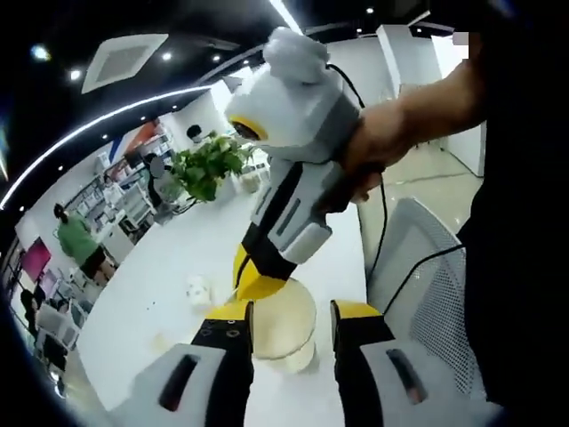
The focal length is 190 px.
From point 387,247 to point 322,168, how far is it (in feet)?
0.888

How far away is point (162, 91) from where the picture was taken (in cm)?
335.8

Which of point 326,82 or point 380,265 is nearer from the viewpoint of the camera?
point 326,82

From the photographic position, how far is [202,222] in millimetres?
770

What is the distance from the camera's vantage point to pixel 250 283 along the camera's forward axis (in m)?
0.125

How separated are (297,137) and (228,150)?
2.447 ft

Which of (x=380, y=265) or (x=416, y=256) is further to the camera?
(x=380, y=265)

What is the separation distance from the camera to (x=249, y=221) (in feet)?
2.120

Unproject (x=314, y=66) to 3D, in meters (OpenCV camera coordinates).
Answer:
(0.013, -0.076, 0.075)

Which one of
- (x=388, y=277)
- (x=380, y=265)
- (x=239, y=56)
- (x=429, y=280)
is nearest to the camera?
(x=429, y=280)

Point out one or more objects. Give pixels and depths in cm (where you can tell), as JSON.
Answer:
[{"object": "paper cup", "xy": [283, 327]}, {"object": "white table", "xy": [169, 276], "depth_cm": 53.2}]

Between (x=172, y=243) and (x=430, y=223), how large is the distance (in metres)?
0.877

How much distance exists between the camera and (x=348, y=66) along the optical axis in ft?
12.318

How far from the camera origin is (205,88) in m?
4.715

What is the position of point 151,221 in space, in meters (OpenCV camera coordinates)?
(-2.248, 0.137, 2.492)

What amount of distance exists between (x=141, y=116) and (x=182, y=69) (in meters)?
2.212

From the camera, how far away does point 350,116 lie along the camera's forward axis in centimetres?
10.0

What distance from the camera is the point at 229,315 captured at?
3.36 inches
